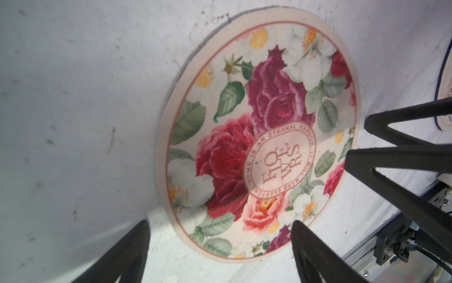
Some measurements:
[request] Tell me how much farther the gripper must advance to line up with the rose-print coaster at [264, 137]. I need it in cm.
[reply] 3.7
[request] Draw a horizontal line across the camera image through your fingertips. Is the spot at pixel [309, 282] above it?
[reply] no
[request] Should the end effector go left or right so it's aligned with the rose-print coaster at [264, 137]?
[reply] right
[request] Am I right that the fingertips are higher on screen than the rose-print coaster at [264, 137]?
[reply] no
